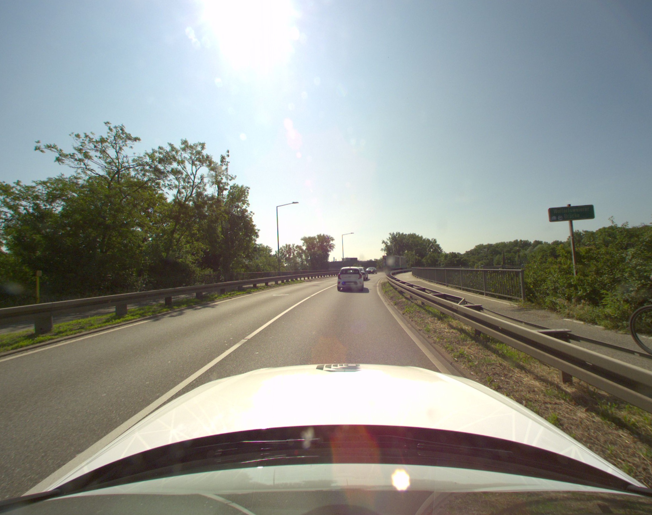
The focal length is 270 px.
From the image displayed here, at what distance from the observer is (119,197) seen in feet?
43.4

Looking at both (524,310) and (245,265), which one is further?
(245,265)

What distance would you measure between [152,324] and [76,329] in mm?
1443

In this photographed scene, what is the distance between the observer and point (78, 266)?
35.7 ft

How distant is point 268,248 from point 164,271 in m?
14.0

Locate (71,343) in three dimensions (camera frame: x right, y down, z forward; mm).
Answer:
(-4972, 1675, 5371)

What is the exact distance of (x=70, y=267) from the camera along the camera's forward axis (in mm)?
10582

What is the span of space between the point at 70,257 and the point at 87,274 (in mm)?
853

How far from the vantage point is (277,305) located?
1046 cm

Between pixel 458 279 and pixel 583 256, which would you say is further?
pixel 458 279

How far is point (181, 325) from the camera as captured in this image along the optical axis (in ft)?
23.0

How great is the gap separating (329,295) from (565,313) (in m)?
9.20

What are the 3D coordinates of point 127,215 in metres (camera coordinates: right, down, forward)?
(-10.26, -2.15, 14.23)

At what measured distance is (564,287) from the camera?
6.30 metres

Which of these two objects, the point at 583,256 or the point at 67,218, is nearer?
the point at 583,256

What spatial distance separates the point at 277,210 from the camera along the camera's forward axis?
102ft

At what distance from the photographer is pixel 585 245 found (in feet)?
22.1

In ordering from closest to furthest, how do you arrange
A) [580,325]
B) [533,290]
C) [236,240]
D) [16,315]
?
1. [580,325]
2. [16,315]
3. [533,290]
4. [236,240]

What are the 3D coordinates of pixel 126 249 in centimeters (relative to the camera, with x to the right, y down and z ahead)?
(-1086, -41, 1499)

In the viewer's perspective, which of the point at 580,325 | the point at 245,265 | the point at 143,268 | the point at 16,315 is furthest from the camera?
the point at 245,265

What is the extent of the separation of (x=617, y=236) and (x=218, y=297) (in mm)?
13578

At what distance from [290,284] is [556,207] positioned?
18258 millimetres

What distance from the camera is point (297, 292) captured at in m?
15.0
